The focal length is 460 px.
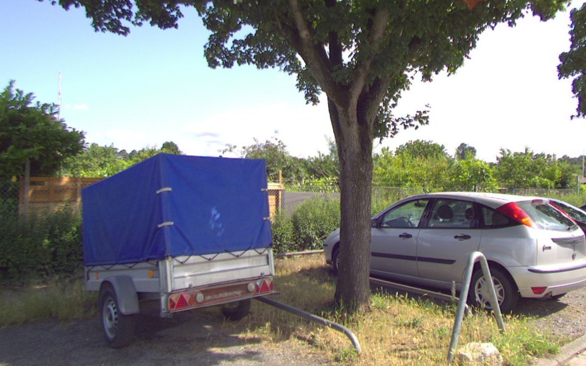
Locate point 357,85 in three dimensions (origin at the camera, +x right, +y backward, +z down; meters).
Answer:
(0.68, -4.81, -0.98)

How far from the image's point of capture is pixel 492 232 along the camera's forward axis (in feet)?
18.5

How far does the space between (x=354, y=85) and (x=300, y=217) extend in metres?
6.36

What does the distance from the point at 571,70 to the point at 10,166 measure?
16.7 metres

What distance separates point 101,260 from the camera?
501 cm

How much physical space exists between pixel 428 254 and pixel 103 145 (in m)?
31.4

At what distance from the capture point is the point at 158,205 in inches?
157

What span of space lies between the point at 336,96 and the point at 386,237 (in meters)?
2.91

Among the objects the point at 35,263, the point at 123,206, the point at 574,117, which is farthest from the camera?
the point at 574,117

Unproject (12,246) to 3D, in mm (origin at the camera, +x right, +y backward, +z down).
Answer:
(-4329, -7267, 940)

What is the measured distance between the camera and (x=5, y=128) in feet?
26.2

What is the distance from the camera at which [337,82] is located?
15.8 ft

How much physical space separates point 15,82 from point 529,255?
28.5ft

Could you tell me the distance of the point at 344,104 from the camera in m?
4.92

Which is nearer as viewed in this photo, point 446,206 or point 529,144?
point 446,206

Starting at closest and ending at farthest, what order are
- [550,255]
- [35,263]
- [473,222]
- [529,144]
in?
[550,255] < [473,222] < [35,263] < [529,144]

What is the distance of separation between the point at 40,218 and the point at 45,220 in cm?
28

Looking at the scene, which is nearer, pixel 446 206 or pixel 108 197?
pixel 108 197

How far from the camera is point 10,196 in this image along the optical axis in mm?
8880

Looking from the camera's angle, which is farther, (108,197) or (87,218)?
(87,218)

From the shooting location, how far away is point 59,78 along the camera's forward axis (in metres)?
18.6

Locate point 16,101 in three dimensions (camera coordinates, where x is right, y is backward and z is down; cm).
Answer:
(-484, -825, -138)

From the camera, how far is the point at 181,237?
3979 mm
